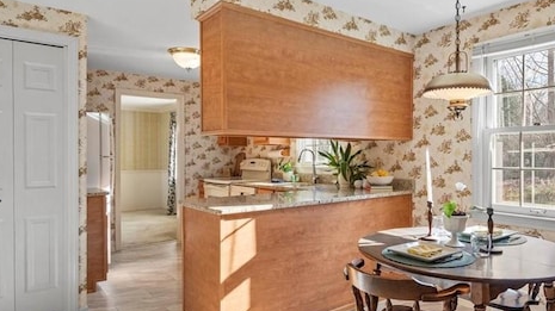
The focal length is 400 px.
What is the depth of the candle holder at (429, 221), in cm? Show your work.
Opposite edges: (426, 201), (428, 240)
Real span: about 24.0 cm
Apparent span = sqrt((428 - 426)^2 + (240 - 201)^2) = 39 px
Distance = focal length * real span / apparent span = 400 * 24.0 / 39 = 246.2 cm
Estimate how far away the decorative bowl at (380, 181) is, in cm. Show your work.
Opposite edges: (366, 180), (393, 180)
Real span: about 26.8 cm
Apparent span = 393 - 366 = 27 px
Distance = focal length * real span / apparent span = 400 * 26.8 / 27 = 397.0 cm
